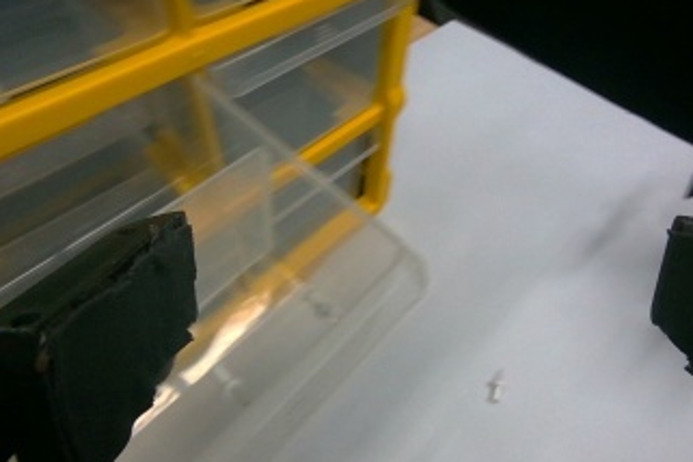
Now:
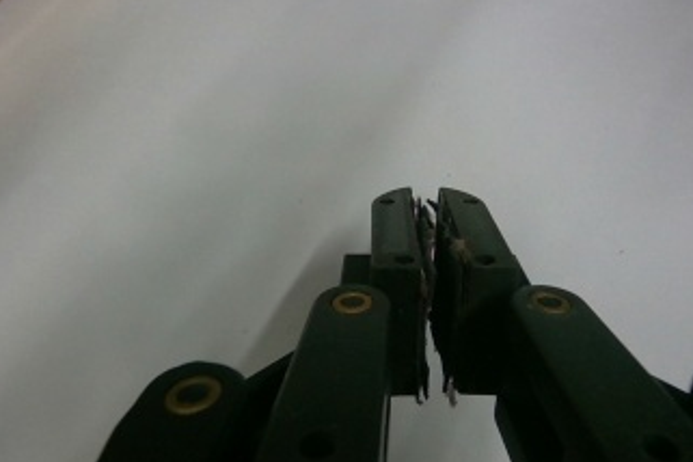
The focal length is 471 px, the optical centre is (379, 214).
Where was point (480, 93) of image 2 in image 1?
[530, 325]
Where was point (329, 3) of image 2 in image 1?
[471, 270]
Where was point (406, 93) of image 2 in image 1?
[499, 319]
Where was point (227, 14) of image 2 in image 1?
[429, 268]
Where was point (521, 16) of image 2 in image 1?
[553, 291]
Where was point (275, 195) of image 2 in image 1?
[444, 352]
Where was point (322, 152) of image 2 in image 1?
[463, 338]
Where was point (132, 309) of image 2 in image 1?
[391, 385]
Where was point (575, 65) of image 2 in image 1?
[574, 320]
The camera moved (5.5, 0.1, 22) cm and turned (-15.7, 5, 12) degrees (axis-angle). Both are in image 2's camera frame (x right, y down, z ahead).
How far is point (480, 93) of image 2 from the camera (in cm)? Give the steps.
In image 1: (530, 325)
Lens distortion: small
Corrected for the turn = (530, 325) rotated by (15.7, -5, -12) degrees = (489, 166)
Disparity in y = 166 − 93 = 73 px
Pixels from centre = 166 − 214 = -48 px
Depth = (focal length × move down − pixels from centre × move ahead) ÷ disparity = (471 × 0.1 − (-48) × 22) ÷ 73 = (47.1 − (-1056)) ÷ 73 = 1103.1 ÷ 73 = 15.1 cm
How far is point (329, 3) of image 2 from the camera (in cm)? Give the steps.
In image 1: (471, 270)
Lens distortion: small
Corrected for the turn = (471, 270) rotated by (15.7, -5, -12) degrees = (426, 125)
Disparity in y = 125 − 3 = 122 px
Pixels from centre = 125 − 214 = -89 px
Depth = (focal length × move down − pixels from centre × move ahead) ÷ disparity = (471 × 0.1 − (-89) × 22) ÷ 122 = (47.1 − (-1958)) ÷ 122 = 2005.1 ÷ 122 = 16.4 cm
